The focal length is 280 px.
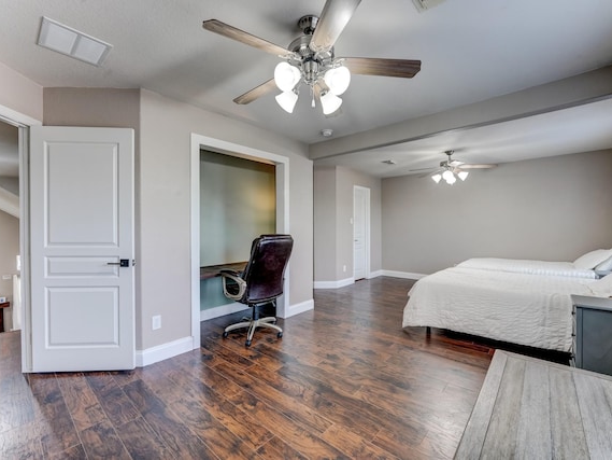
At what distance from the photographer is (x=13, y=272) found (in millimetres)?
6762

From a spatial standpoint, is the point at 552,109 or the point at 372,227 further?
the point at 372,227

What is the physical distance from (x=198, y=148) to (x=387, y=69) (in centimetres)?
199

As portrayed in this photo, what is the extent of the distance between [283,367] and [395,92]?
8.64ft

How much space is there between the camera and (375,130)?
347 centimetres

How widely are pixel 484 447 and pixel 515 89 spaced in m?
2.89

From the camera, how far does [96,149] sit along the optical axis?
2323mm

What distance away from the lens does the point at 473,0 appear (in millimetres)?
1521

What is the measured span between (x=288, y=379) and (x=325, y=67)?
2.28 m

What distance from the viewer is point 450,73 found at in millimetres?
2253

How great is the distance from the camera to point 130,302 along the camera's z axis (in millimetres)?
2370

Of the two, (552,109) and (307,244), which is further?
(307,244)

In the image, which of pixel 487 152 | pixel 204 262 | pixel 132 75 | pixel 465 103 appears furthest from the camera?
pixel 487 152

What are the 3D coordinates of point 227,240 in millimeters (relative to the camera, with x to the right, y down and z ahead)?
(-1152, 157, 4057)

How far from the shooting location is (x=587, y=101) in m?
2.33

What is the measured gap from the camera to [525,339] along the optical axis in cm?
261

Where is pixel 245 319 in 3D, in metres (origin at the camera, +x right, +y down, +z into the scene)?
(-0.80, 1.18, 3.68)

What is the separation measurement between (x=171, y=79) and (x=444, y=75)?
7.33 ft

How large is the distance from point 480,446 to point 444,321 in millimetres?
2492

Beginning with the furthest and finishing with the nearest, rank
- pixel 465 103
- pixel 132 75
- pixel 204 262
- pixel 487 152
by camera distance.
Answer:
pixel 487 152 → pixel 204 262 → pixel 465 103 → pixel 132 75

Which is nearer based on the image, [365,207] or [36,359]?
[36,359]

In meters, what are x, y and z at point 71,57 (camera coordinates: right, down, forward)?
(-1.68, -1.23, 1.96)

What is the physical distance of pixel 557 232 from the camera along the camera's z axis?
4.86 m
